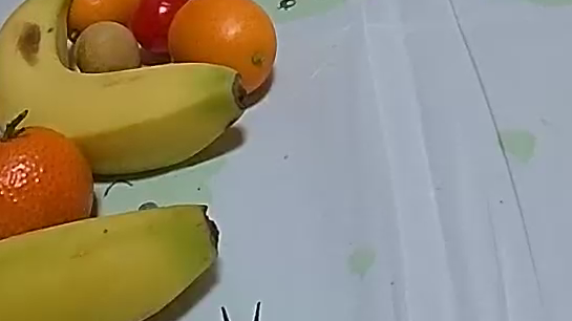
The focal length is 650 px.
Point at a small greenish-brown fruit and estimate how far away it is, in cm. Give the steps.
Pixel: (105, 48)
Endpoints: (73, 46), (139, 46)
Span in pixels = 139 - 73 = 66 px
Physical span ≈ 2.4 cm
Depth = focal length · physical span / span in pixels = 650 · 2.4 / 66 = 23.6 cm
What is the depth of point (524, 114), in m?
0.172
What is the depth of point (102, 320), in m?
0.143
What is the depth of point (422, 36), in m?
0.209
